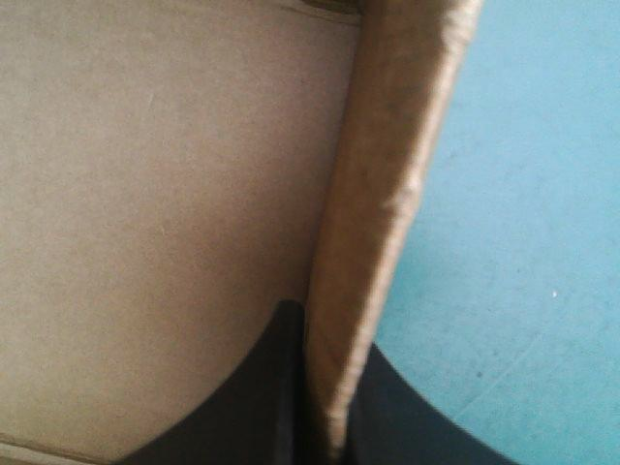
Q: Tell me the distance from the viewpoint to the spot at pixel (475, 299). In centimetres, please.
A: About 15.4cm
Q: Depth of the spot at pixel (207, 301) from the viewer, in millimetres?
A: About 158mm
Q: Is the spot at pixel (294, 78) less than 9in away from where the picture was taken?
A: Yep
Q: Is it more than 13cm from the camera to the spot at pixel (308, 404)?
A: Nope
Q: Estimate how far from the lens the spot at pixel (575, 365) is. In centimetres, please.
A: About 15.7cm
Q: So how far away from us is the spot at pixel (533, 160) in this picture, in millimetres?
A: About 148mm
